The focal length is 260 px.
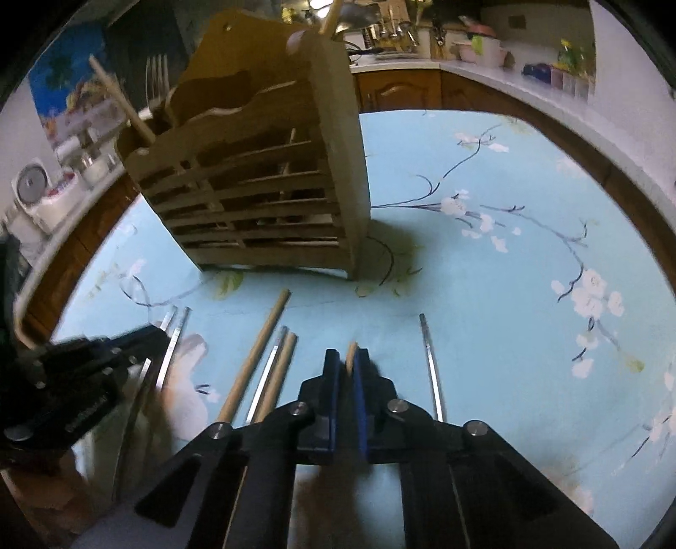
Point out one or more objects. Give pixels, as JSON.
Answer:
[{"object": "wooden chopstick", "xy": [351, 353]}]

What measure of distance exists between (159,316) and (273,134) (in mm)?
164

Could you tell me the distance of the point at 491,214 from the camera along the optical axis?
6.44 inches

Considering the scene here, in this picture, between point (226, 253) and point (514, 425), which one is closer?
point (514, 425)

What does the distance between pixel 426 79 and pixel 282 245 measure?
3.474 feet

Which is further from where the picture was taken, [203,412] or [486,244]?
[486,244]

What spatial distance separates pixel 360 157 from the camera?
135mm

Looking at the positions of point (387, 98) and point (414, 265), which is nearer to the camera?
point (414, 265)

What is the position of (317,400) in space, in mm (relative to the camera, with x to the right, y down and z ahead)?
(-8, 36, 78)

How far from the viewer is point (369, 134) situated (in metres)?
0.284

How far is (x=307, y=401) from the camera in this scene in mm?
78

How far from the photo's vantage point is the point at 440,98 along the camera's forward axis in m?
0.789

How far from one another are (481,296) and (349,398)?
0.088 meters

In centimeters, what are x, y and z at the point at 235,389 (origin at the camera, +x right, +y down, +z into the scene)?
(-5.6, 5.3, 12.2)

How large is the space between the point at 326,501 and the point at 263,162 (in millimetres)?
151

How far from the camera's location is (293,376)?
0.124m

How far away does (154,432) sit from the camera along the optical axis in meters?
0.111

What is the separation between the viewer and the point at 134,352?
0.117 metres
